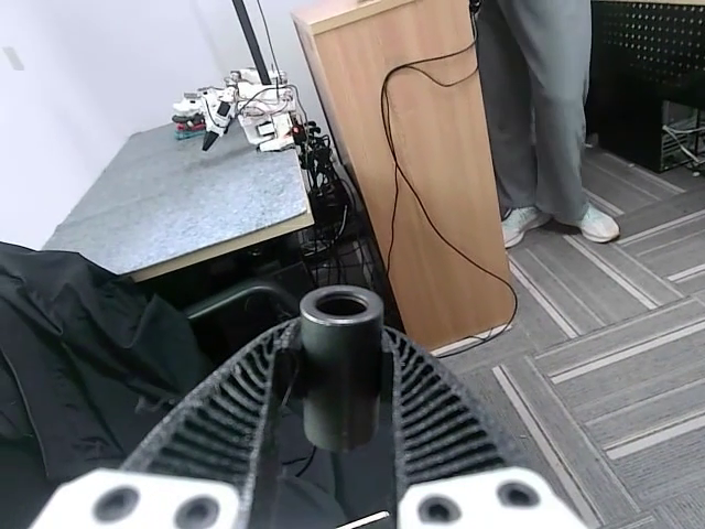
### If you measured the black sleeve at pixel column 343, row 369 with a tape, what would you get along its longest side, in centimeters? Format: JSON
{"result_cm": 4.4}

### What's the grasp width for the black sleeve at pixel column 343, row 369, in centimeters? Format: JSON
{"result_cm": 2.1}

### Report the depth value at the black sleeve at pixel column 343, row 369. I need it in centimeters. Format: JSON
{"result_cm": 12.2}

